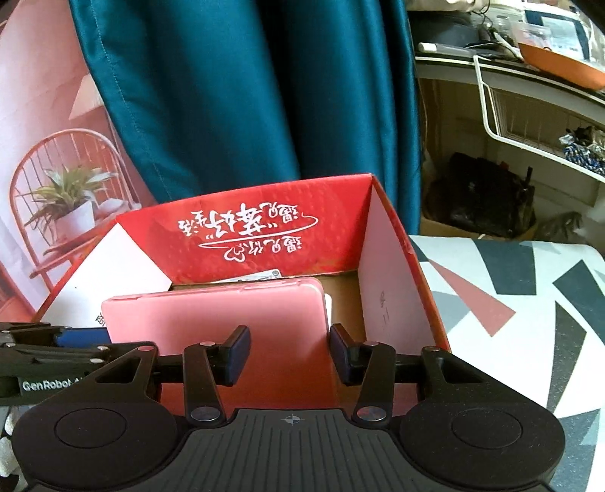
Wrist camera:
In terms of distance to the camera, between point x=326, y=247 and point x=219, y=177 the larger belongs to point x=219, y=177.
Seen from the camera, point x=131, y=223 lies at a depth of 30 cm.
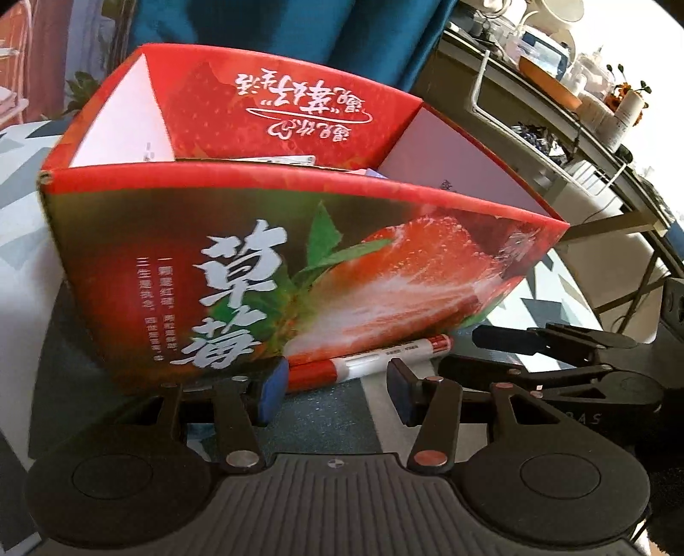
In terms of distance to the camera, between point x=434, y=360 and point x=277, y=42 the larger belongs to point x=277, y=42.
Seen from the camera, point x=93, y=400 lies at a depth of 13 cm.
